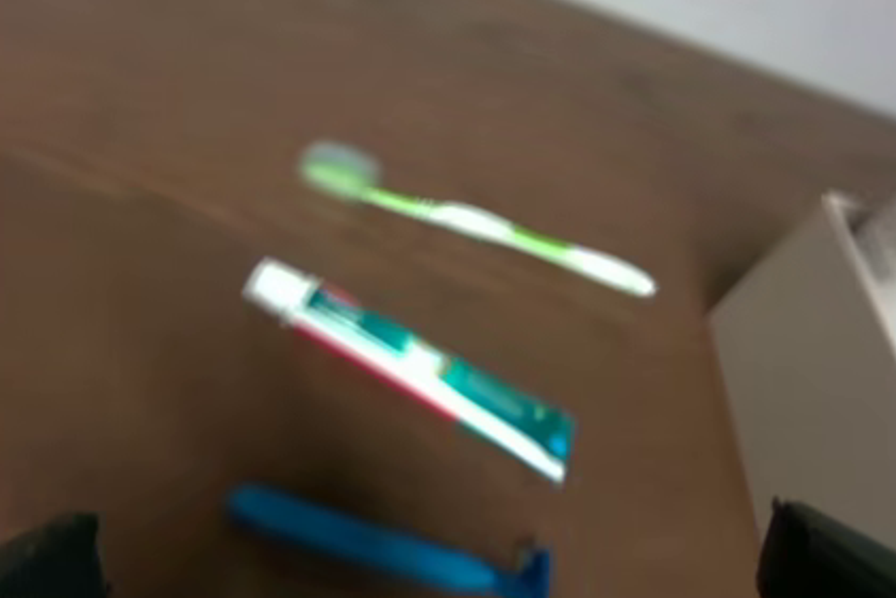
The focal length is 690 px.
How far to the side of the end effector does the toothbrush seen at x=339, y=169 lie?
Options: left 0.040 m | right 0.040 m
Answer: left 0.040 m
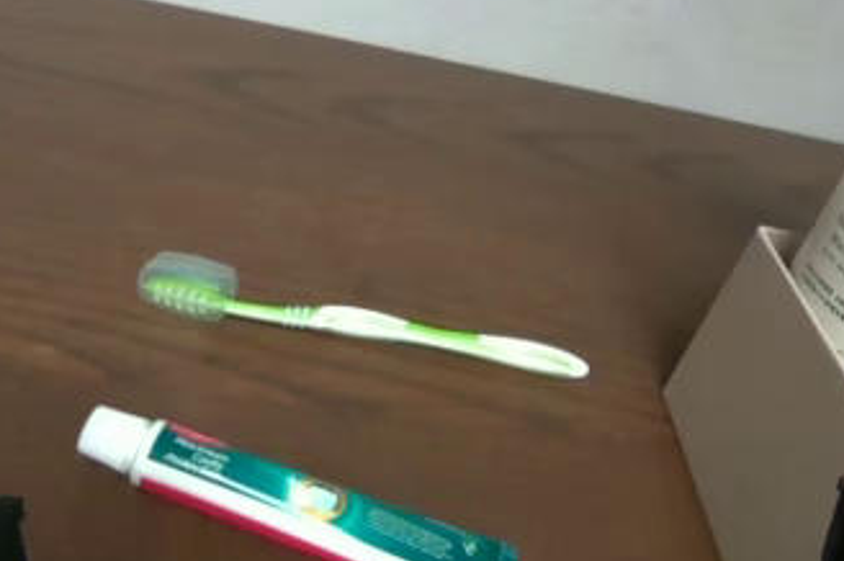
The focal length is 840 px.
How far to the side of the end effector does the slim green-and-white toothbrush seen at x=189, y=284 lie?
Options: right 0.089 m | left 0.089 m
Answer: left 0.089 m
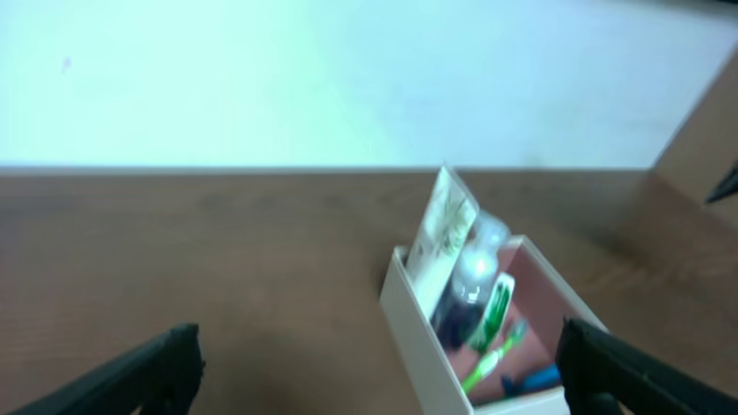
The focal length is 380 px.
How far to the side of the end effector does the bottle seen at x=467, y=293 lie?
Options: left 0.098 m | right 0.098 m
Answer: right 0.098 m
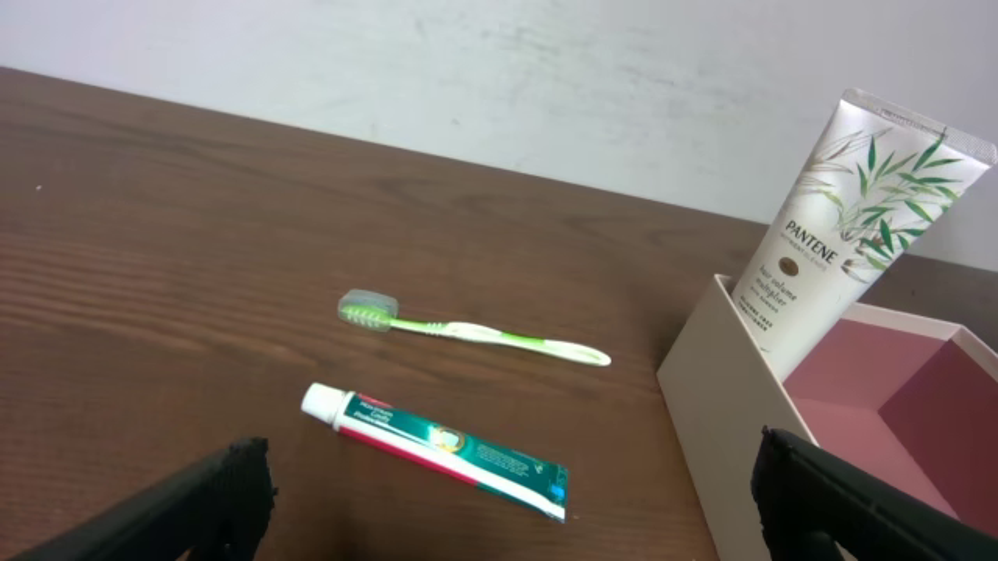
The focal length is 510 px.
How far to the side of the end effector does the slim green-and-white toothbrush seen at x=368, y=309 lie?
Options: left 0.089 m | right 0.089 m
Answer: left 0.089 m
